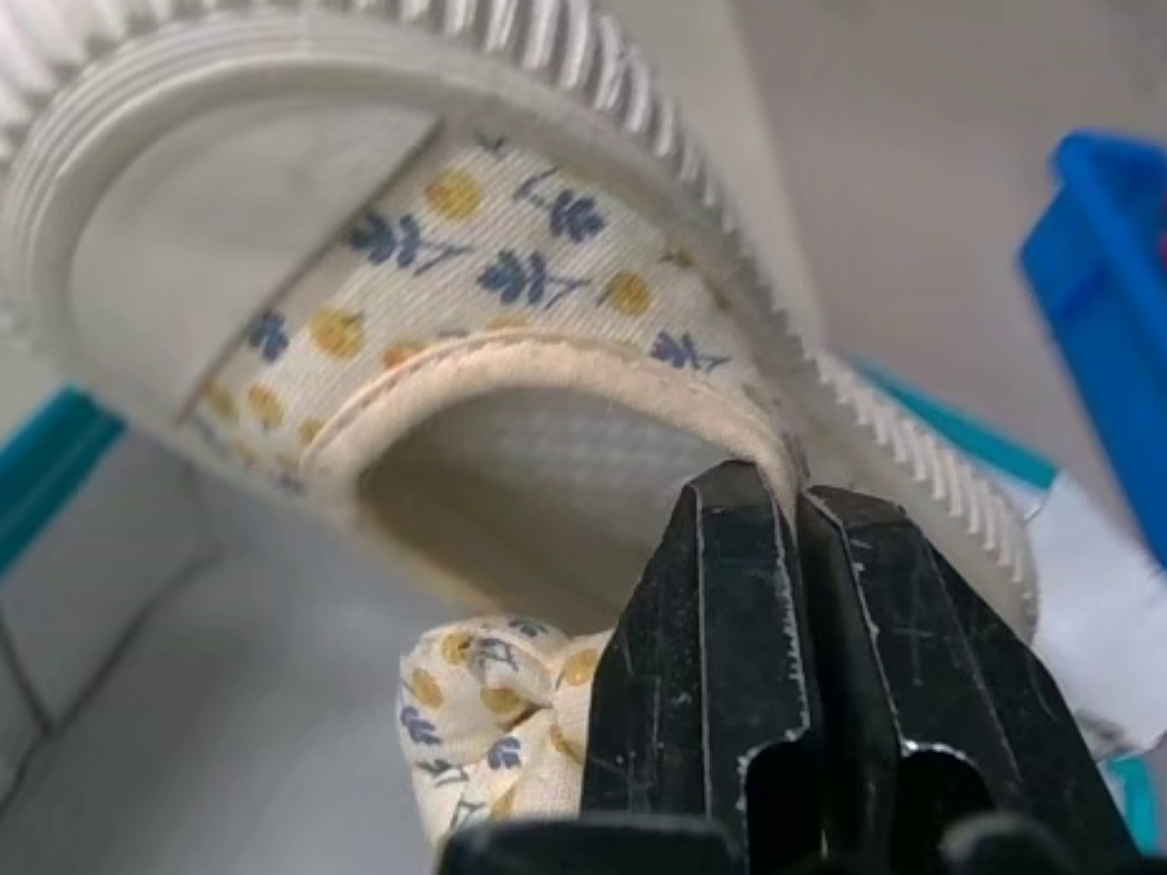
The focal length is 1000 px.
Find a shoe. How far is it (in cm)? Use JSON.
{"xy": [287, 147], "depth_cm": 9.5}
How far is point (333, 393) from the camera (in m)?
0.106
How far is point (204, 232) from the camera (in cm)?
10.1
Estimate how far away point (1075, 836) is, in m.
0.062
